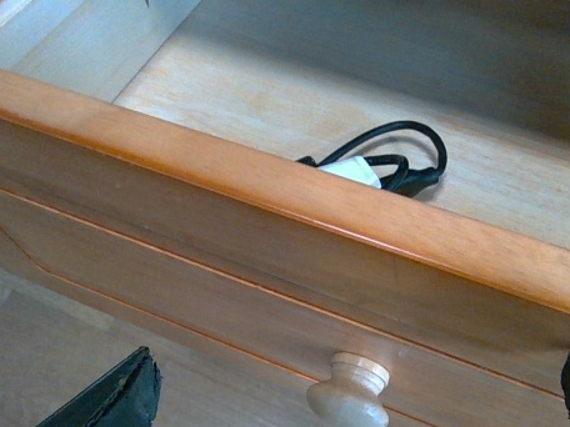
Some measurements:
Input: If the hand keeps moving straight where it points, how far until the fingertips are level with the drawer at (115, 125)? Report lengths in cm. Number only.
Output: 3.7
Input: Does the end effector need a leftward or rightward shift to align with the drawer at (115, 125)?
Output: left
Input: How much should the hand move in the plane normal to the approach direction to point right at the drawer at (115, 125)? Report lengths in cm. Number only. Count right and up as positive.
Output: -5.3, 3.7
